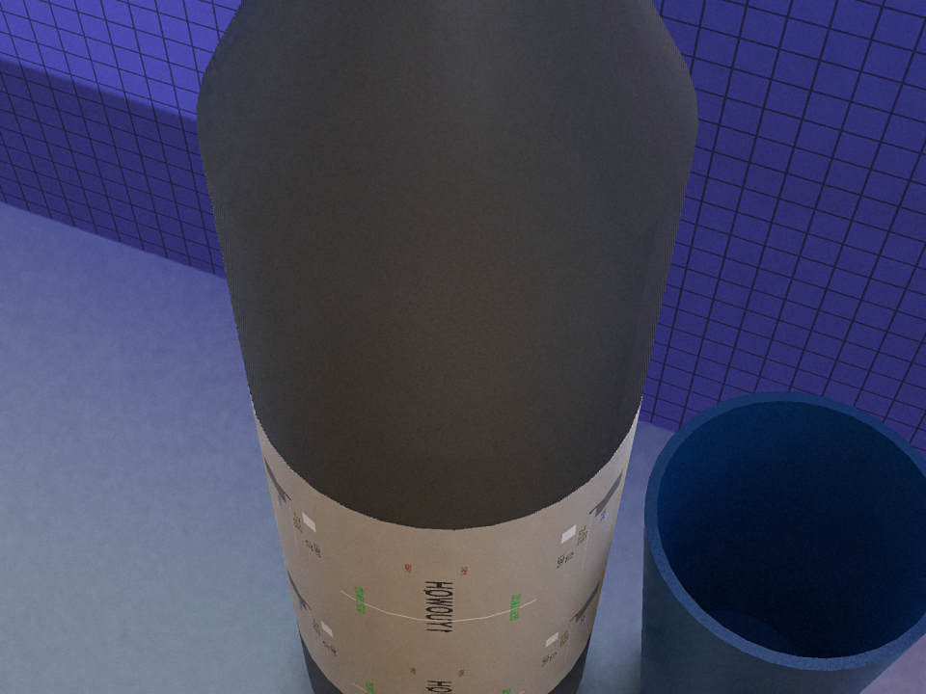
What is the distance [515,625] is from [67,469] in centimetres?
20.6

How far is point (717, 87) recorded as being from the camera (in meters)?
0.53

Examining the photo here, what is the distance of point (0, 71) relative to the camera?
70.6 centimetres

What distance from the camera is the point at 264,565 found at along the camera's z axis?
45.1 centimetres

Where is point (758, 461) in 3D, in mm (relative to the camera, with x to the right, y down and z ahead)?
(81, 31, 381)

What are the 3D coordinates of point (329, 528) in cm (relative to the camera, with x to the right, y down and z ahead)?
(-2.9, 3.9, 29.9)

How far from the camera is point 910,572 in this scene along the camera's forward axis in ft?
1.18

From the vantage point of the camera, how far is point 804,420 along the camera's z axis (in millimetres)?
366

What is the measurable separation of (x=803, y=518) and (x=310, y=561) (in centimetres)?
15.0

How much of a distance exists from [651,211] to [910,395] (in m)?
0.44

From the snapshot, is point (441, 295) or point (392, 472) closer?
point (441, 295)

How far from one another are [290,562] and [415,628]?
4.0cm

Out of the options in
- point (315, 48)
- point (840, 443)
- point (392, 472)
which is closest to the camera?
point (315, 48)

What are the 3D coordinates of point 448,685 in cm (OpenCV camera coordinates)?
(-0.4, 8.6, 35.1)

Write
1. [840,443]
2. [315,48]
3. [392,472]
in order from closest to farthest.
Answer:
[315,48] < [392,472] < [840,443]

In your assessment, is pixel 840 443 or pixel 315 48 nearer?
pixel 315 48

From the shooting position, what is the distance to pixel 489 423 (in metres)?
0.25

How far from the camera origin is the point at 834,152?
533mm

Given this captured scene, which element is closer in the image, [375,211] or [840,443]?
[375,211]

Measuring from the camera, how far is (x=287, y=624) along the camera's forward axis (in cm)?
44.0

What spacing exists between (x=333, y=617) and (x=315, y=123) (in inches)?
6.40

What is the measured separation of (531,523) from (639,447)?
0.20m

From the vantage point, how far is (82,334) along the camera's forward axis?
0.50 m
